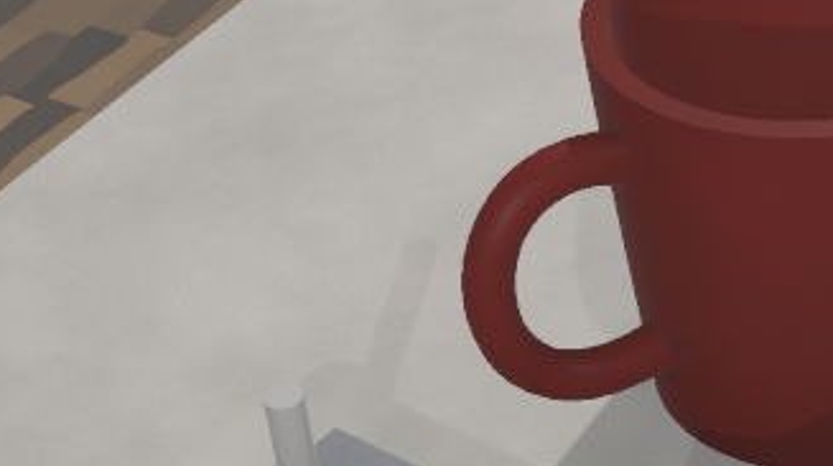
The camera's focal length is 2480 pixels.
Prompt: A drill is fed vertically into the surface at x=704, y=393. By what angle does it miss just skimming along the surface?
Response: 6°

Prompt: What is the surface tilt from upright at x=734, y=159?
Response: 5°

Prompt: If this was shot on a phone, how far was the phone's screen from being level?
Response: 54°

